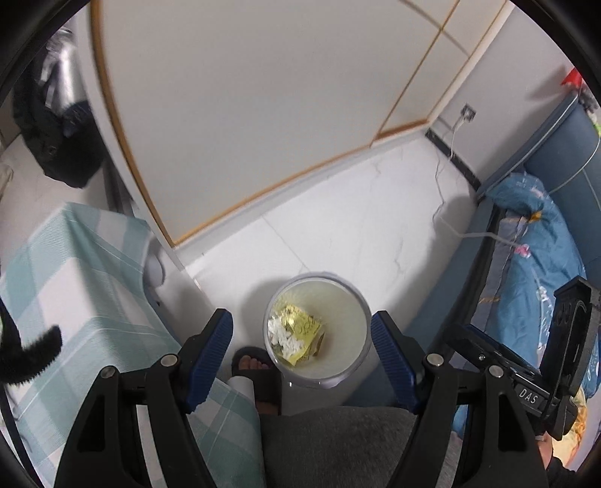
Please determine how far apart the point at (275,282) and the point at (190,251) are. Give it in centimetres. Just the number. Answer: 24.6
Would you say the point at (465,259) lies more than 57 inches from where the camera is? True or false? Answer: False
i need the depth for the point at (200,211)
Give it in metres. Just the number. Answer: 0.462
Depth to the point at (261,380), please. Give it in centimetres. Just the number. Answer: 45.4
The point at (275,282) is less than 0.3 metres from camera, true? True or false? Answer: False
